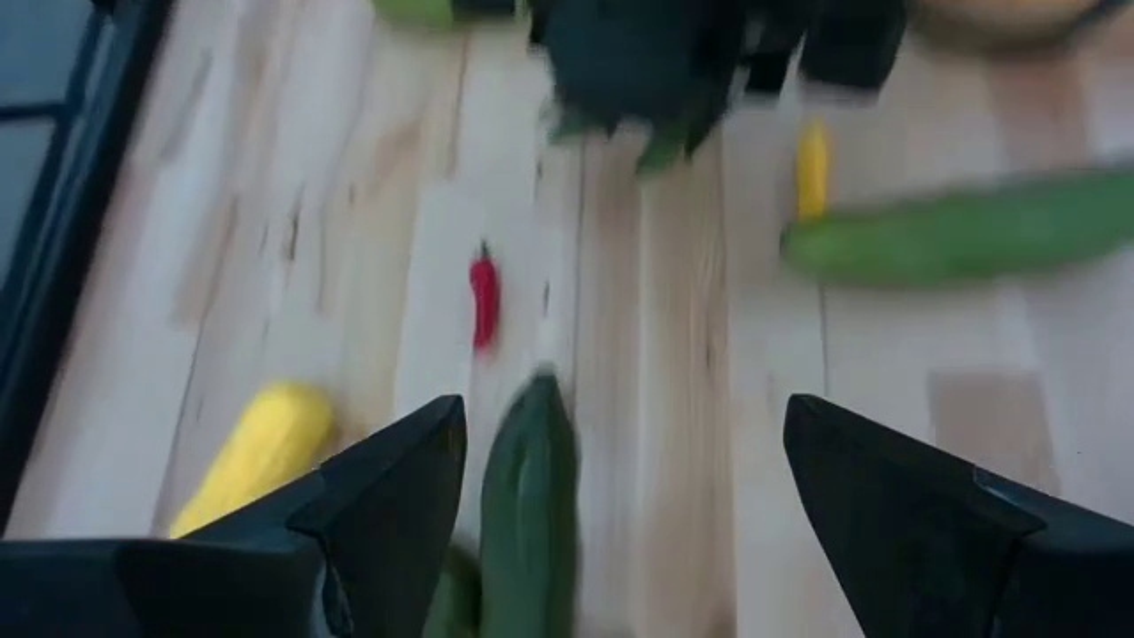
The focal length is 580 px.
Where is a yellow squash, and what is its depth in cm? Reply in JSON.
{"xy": [259, 447], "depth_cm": 27.1}
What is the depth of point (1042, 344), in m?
0.256
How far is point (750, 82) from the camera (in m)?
0.234
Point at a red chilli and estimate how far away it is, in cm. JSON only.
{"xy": [482, 298], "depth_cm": 30.3}
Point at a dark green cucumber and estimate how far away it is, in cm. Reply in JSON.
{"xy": [530, 488], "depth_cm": 25.2}
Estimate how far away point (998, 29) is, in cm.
29.1
